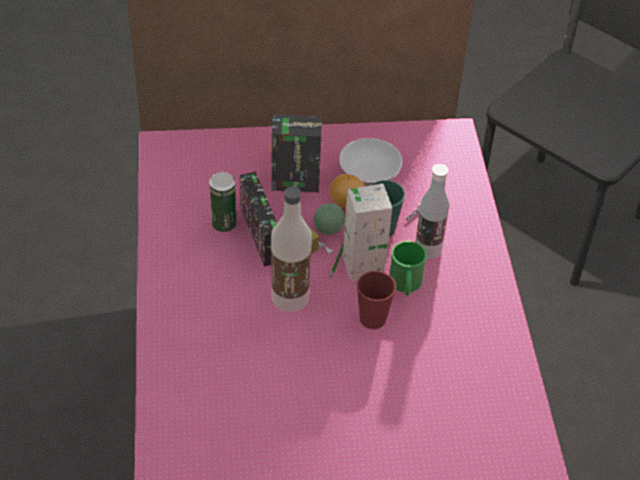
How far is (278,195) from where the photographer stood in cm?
255.6

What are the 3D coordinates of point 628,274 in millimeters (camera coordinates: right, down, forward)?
(946, 106, 3592)

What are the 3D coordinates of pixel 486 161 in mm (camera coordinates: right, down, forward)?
(499, -235, 3512)

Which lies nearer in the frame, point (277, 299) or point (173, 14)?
point (277, 299)

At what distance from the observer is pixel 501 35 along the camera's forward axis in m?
4.37

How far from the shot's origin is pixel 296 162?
8.195 feet

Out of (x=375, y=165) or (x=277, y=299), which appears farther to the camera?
(x=375, y=165)

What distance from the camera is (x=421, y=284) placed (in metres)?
2.39

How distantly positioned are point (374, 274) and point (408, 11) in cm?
74.4

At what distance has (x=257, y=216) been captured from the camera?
7.806ft

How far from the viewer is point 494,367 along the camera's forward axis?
2.26 m

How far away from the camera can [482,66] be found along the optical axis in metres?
4.24

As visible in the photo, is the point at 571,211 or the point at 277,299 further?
the point at 571,211

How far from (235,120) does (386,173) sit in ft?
1.63

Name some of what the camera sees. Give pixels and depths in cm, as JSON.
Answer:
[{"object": "bottle", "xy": [291, 256], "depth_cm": 221.6}]

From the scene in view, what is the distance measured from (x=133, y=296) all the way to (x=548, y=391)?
1.23 m

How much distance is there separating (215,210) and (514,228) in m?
1.52

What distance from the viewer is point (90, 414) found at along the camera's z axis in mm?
3189
